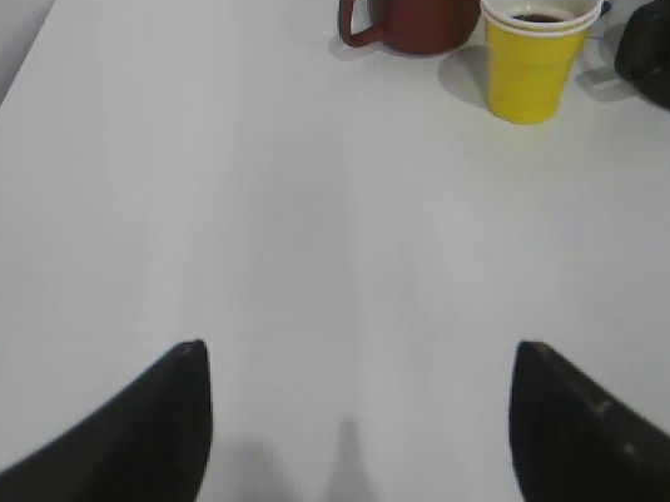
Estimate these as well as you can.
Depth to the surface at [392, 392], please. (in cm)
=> 30.1
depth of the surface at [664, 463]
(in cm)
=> 7.6
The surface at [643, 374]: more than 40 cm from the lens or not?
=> No.
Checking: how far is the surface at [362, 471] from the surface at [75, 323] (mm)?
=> 176
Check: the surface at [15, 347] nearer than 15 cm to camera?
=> No.
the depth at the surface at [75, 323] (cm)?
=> 34.3
